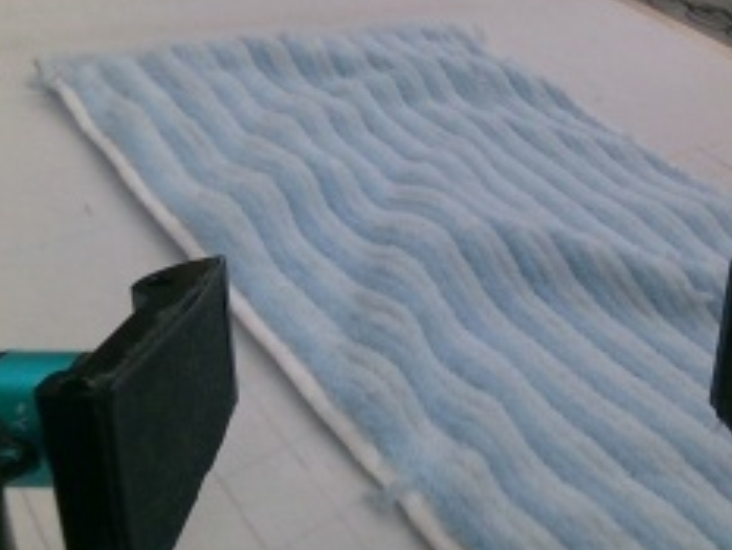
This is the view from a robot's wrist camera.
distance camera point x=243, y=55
It's 35.9 cm away.
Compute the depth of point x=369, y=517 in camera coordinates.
Around 17.4 cm.
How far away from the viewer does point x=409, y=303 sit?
Close to 23.5 cm.
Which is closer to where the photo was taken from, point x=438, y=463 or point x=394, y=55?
Point x=438, y=463, by the look of it.
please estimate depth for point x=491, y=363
That's 22.1 cm.
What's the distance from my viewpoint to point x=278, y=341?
Maybe 21.3 cm.
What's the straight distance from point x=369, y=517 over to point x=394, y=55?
I get 29.3 cm.
